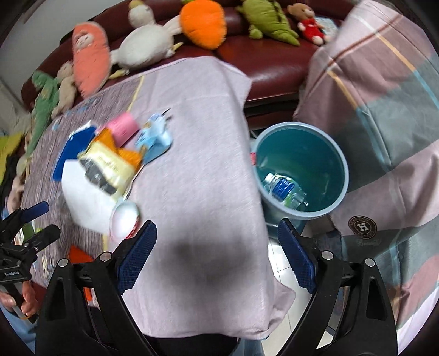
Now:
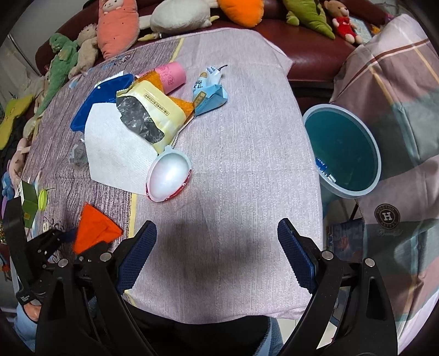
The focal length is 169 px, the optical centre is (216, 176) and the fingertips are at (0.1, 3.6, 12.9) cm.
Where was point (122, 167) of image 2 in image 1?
[93, 215]
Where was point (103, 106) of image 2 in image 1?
[72, 163]
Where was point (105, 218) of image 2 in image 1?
[86, 255]
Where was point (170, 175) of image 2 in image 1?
[124, 221]
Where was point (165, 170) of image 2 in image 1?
[120, 218]
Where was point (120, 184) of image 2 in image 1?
[93, 228]
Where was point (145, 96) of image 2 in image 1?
[97, 157]
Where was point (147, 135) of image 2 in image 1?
[106, 188]
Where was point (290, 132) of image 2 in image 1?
[227, 169]
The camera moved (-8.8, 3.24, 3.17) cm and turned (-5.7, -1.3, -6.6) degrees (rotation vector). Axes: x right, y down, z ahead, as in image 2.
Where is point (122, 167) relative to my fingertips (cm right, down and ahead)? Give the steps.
Same point in image 1: (93, 215)
Lens distortion: too large to triangulate
Depth ≈ 21.5 cm
Right of the camera ≈ -13.4 cm
Down from the camera ≈ -1.3 cm
From the fingertips = (right, down, depth) - fingertips = (-13.4, -1.3, 21.5) - (0.1, 3.6, 12.9) = (-13.5, -4.9, 8.6) cm
Would closing now pinch that exact spot? no
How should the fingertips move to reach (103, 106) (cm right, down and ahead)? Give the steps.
Same point in image 1: (72, 163)
Lens distortion: too large to triangulate
Depth ≈ 20.5 cm
Right of the camera ≈ -17.9 cm
Down from the camera ≈ -11.0 cm
From the fingertips = (right, down, depth) - fingertips = (-17.9, -11.0, 20.5) - (0.1, 3.6, 12.9) = (-18.0, -14.6, 7.6) cm
Would closing now pinch that exact spot? no
